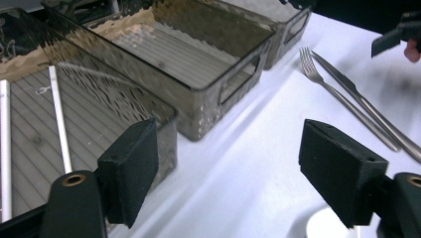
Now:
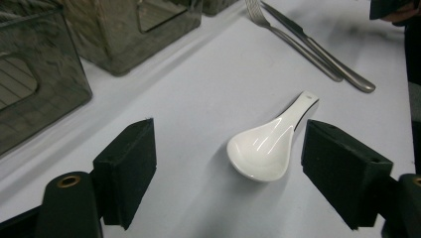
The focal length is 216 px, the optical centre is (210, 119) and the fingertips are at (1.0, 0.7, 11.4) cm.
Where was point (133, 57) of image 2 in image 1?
[207, 123]
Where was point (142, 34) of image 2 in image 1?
[219, 106]
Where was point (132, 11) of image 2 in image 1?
[217, 93]
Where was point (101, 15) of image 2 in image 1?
[195, 102]
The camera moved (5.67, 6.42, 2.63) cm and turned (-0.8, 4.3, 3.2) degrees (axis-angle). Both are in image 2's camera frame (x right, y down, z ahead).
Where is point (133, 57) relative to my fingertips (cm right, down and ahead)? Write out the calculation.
Match in image 1: (207, 123)
Lens distortion: small
Corrected for the turn = (207, 123) rotated by (0.8, -4.3, -3.2) degrees = (191, 121)
Parallax in y = 121 - 57 = 64 px
Pixels from centre = 121 - 119 = 2 px
Depth = (focal length × move down - pixels from centre × move ahead) / parallax = (216 × 6.42 - 2 × 2.63) / 64 = (1386.72 - 5.26) / 64 = 1381.46 / 64 = 21.6 cm
Right of the camera = (x - centre x) × depth / focal length = (133 - 210) × 21.6 / 216 = -7.7 cm
Down from the camera = (y - centre y) × depth / focal length = (57 - 119) × 21.6 / 216 = -6.2 cm
From the fingertips = (right, down, depth) - fingertips = (-7.7, -6.2, 21.6) - (1.0, 0.7, 11.4) = (-8.7, -6.9, 10.2) cm
Would closing now pinch that exact spot? no
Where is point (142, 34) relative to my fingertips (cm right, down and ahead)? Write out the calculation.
Match in image 1: (219, 106)
Lens distortion: small
Corrected for the turn = (219, 106) rotated by (0.8, -4.3, -3.2) degrees = (202, 103)
Parallax in y = 103 - 34 = 69 px
Pixels from centre = 103 - 119 = -16 px
Depth = (focal length × move down - pixels from centre × move ahead) / parallax = (216 × 6.42 - (-16) × 2.63) / 69 = (1386.72 - (-42.08)) / 69 = 1428.8 / 69 = 20.7 cm
Right of the camera = (x - centre x) × depth / focal length = (142 - 210) × 20.7 / 216 = -6.5 cm
Down from the camera = (y - centre y) × depth / focal length = (34 - 119) × 20.7 / 216 = -8.1 cm
From the fingertips = (right, down, depth) - fingertips = (-6.5, -8.1, 20.7) - (1.0, 0.7, 11.4) = (-7.5, -8.8, 9.3) cm
Would closing now pinch that exact spot? no
